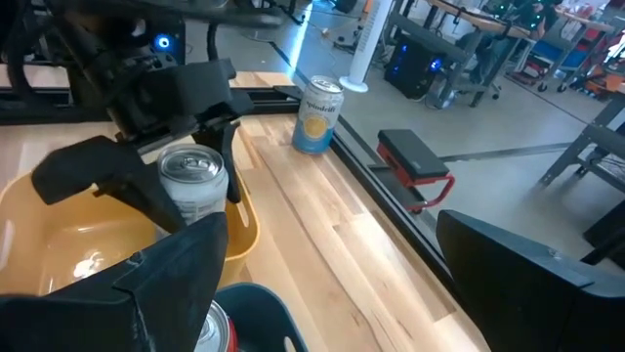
In order to align with the silver can at 193,174, should the arm translate left or right? Left
How far is the soda can at 322,101 in front of your fingers, counting only the gripper's forward direction? 0.400 m
Would the gripper still be short of the silver can at 193,174 after advancing 0.1 m in the direction it points? Answer yes or no. Yes
